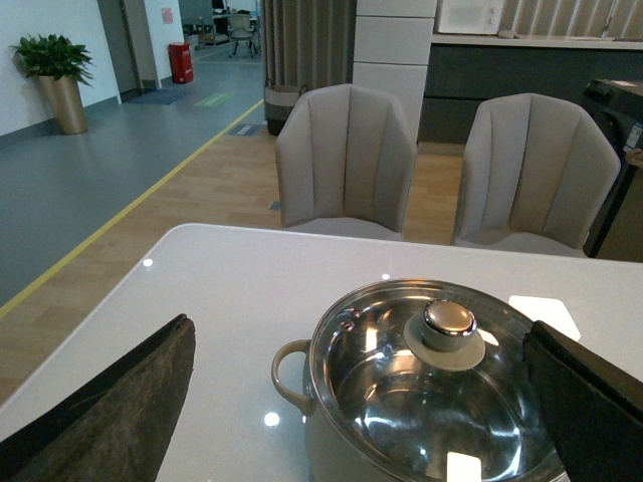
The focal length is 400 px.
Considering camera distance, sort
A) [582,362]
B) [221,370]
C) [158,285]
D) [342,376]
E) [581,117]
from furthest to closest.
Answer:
[581,117], [158,285], [221,370], [342,376], [582,362]

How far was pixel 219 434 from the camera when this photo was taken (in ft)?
1.501

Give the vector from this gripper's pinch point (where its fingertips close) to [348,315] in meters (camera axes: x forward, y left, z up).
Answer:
(0.324, -0.020, -0.051)

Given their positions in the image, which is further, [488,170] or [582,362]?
[488,170]

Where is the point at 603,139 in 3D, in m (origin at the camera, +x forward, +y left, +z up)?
(1.247, -0.887, 0.340)

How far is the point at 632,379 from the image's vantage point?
0.255ft

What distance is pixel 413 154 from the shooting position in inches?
51.17

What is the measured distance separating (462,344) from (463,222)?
3.694 feet

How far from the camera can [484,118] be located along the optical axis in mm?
1296

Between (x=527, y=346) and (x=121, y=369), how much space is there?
0.094 meters

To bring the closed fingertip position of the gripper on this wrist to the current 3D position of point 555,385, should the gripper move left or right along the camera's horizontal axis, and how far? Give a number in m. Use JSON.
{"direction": "right", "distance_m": 0.043}

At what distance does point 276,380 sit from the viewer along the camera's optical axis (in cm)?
36.5

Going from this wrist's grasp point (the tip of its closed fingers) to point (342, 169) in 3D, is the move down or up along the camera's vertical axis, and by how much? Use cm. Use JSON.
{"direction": "up", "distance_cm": 30.7}

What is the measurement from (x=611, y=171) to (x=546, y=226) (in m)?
0.261

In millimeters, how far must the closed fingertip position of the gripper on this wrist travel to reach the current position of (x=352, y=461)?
236

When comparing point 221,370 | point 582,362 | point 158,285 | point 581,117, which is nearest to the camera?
point 582,362

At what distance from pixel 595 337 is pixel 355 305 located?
427 millimetres

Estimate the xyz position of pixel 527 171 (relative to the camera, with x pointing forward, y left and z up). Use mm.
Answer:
(1350, -702, 258)

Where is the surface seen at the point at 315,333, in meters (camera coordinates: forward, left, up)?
(0.398, 0.005, -0.086)

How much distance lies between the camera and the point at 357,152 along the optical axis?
1.428 m

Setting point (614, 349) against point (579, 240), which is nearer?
point (614, 349)

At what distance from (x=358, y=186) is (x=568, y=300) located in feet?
2.960

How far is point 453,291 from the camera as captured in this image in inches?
17.72

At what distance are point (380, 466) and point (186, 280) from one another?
533 mm

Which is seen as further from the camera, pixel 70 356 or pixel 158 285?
pixel 158 285

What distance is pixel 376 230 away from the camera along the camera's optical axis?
4.754 ft

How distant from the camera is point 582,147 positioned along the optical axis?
1.273 m
